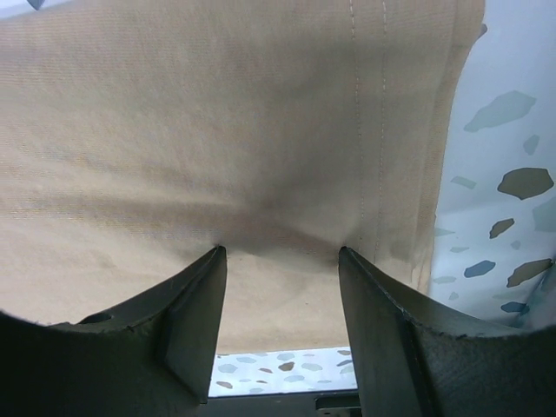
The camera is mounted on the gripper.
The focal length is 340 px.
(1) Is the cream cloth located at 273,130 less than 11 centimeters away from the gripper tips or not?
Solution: yes
